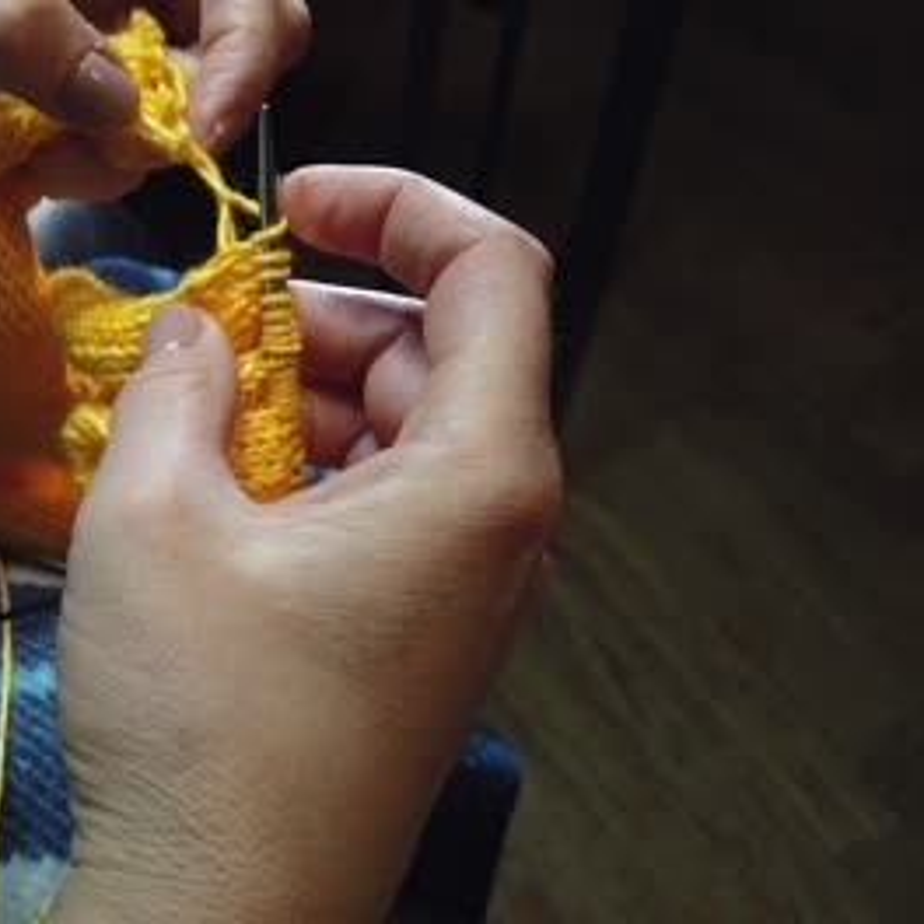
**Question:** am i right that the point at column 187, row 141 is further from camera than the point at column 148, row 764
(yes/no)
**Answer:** yes

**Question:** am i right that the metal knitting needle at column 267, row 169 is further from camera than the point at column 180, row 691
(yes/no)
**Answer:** yes

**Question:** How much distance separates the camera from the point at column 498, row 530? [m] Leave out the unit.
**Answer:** 0.39

